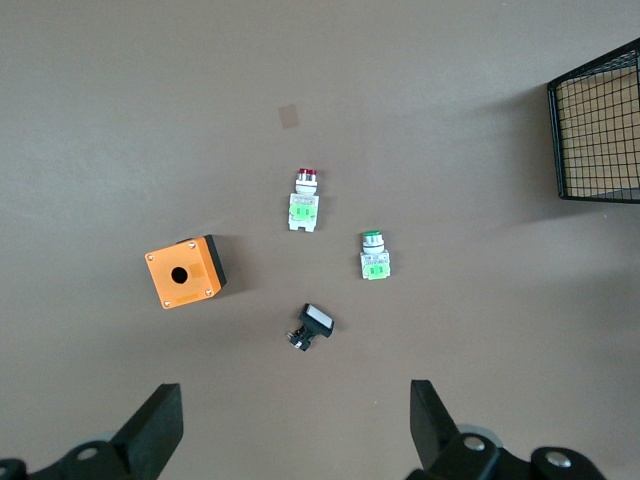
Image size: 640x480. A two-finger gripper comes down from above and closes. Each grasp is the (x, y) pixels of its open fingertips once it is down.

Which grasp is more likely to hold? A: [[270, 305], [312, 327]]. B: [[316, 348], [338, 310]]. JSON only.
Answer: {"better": "B", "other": "finger_hits_object"}

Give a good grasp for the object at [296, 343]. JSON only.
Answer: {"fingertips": [[288, 308], [339, 336]]}

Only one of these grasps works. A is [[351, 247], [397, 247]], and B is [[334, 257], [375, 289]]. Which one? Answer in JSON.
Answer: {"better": "A", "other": "slips"}

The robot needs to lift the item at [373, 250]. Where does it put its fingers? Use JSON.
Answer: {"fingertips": [[353, 253], [394, 253]]}

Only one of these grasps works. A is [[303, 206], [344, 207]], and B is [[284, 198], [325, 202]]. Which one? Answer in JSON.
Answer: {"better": "B", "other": "finger_hits_object"}

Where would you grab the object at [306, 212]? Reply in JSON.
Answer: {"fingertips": [[284, 196], [325, 202]]}

